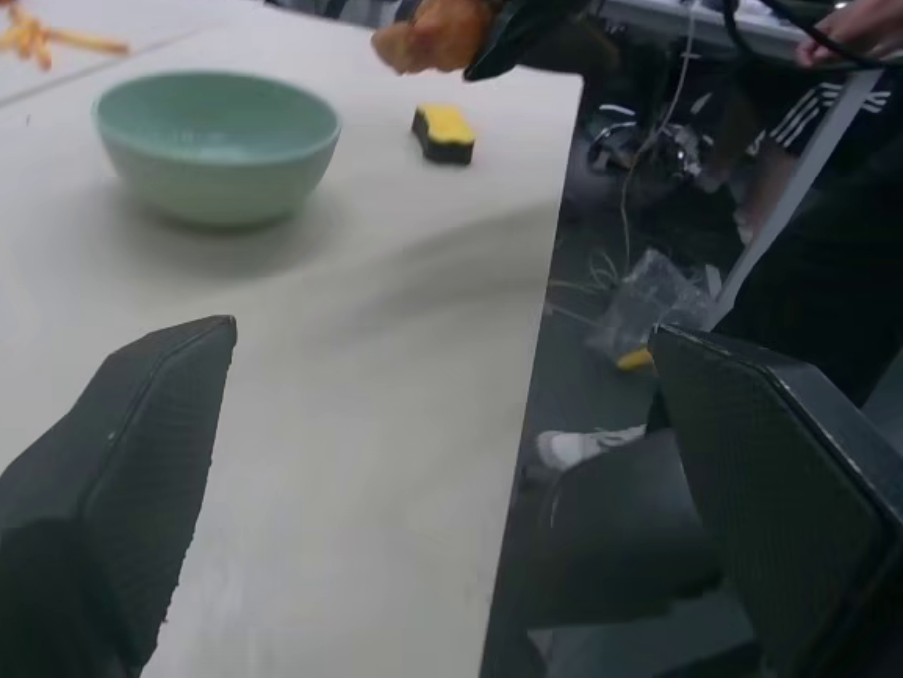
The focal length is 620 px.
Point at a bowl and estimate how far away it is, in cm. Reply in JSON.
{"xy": [213, 141], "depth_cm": 37.1}
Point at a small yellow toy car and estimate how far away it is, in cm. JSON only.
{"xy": [443, 132], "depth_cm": 44.8}
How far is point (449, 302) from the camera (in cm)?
32.0
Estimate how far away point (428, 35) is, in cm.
28.9
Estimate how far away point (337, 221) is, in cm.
36.3
